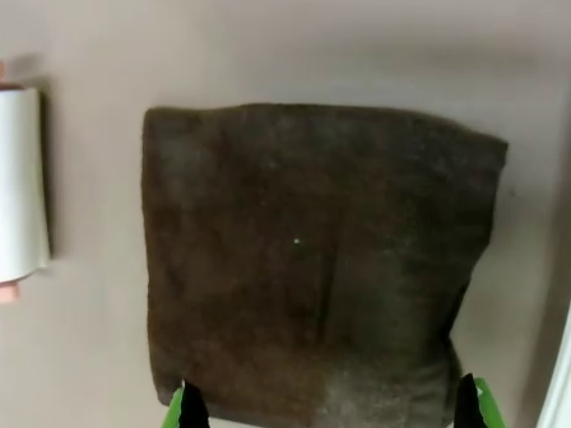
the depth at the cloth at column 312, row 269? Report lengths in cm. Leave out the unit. 20.3
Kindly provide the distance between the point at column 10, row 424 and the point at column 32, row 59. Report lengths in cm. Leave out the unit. 31.6
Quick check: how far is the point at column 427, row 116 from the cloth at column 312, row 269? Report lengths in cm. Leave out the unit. 8.2
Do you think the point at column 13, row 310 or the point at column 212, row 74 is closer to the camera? point at column 212, row 74
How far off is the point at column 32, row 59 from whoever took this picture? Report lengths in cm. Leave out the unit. 24.7
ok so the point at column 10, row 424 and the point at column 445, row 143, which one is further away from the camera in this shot point at column 10, row 424
